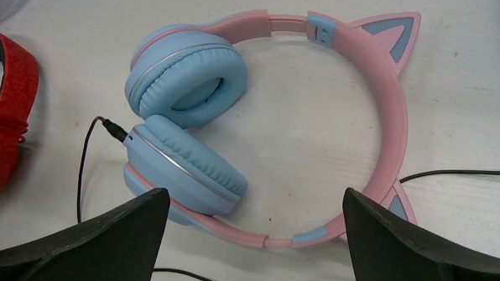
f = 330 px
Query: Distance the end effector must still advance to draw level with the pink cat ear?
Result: 14.0 centimeters.
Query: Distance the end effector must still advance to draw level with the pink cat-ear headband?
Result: 9.7 centimeters.
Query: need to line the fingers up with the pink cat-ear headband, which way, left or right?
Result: Confirmed: left.
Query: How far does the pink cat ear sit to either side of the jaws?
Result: My estimate is 9.6 centimeters to the right.
